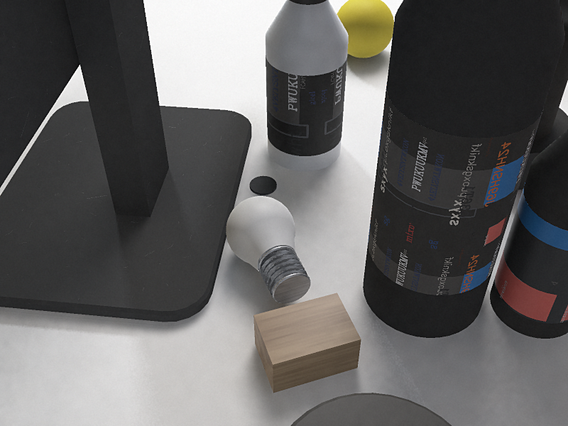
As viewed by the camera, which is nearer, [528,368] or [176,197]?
[528,368]

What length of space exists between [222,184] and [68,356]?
0.166 m

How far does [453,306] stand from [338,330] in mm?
69

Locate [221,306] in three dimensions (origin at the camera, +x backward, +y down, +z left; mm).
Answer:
(-425, 59, 39)

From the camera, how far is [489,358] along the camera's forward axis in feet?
1.298

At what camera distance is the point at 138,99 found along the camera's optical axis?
1.387ft

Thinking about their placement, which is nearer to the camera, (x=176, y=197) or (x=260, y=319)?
(x=260, y=319)

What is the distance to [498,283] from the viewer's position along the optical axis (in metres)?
0.410

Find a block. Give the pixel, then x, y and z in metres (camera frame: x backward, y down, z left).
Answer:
[306,341], at (-0.371, 0.071, -0.012)

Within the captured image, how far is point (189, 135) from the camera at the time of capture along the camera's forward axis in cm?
53.9

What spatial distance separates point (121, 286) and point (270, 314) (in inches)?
4.05

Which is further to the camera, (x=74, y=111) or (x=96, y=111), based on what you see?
(x=74, y=111)

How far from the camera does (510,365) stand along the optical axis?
1.286 ft

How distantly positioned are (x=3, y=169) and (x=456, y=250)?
23.0 centimetres

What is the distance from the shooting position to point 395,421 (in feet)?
0.764

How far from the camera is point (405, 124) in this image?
31.9cm

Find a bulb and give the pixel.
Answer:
(268, 246)

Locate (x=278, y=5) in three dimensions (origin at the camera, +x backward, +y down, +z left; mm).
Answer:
(-728, -225, 6)

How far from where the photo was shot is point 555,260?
0.362 metres
